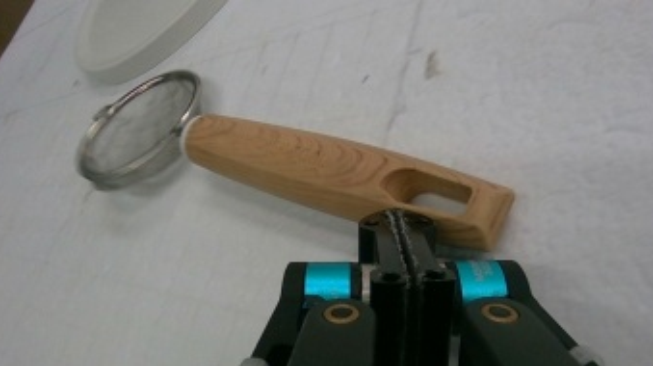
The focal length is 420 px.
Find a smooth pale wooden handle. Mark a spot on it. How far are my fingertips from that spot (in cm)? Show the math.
Where the fingertips would meet: pixel (383, 255), depth ≈ 11.2 cm
Smooth pale wooden handle: pixel (349, 178), depth ≈ 10.0 cm
Forward = object depth - fingertip depth = 10.0 - 11.2 = -1.2 cm
Right of the fingertips ≈ -0.9 cm
Down from the fingertips ≈ -1.9 cm
Total distance = √(forward² + right² + down²) = √((-1.2)² + (-0.9)² + (-1.9)²) = 2.4 cm
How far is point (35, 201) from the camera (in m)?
0.270
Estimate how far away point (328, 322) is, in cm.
6.5
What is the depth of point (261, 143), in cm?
13.5
